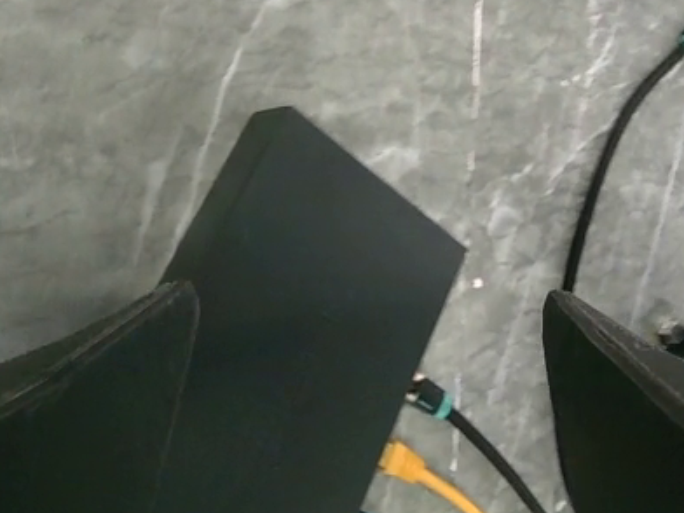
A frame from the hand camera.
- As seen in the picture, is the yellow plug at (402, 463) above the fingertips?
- No.
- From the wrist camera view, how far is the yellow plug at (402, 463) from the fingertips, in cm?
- The yellow plug at (402, 463) is located 14.4 cm from the end effector's fingertips.
